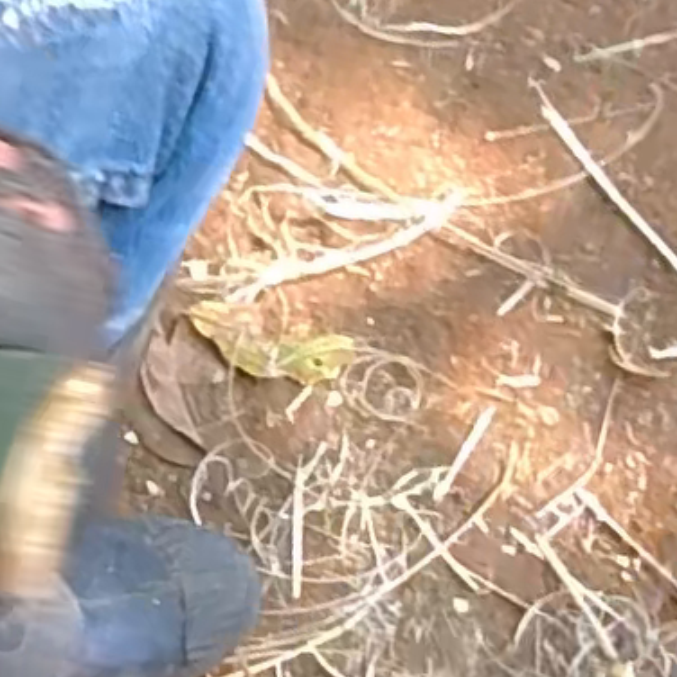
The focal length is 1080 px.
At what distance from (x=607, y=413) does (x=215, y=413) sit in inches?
9.78

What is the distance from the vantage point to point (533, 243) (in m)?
0.74

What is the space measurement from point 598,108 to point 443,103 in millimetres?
109

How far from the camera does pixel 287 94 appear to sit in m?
0.77

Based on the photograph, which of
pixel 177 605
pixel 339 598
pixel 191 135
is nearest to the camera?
pixel 191 135

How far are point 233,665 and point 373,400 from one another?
187 millimetres

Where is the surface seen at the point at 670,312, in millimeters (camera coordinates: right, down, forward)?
(216, -15, 729)

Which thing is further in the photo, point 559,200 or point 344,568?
point 559,200

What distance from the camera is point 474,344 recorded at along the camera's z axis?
0.71 m

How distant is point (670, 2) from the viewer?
837 mm

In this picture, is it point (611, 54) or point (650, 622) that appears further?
point (611, 54)

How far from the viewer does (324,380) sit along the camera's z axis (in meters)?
0.68

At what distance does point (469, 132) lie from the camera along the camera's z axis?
0.77 m

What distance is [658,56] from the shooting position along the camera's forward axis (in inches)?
32.27

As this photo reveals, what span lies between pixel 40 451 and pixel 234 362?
54.3 centimetres

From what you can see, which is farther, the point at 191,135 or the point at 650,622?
the point at 650,622

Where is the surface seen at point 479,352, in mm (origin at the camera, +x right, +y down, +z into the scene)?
(91, 10, 708)

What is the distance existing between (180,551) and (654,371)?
0.33m

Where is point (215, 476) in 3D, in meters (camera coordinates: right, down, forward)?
(-0.075, 0.083, 0.641)

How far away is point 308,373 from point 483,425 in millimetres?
113

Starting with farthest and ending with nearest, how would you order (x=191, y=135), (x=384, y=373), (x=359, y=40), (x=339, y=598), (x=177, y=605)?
(x=359, y=40) → (x=384, y=373) → (x=339, y=598) → (x=177, y=605) → (x=191, y=135)

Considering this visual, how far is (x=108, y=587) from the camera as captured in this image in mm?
564

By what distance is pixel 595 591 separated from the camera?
63.9 centimetres
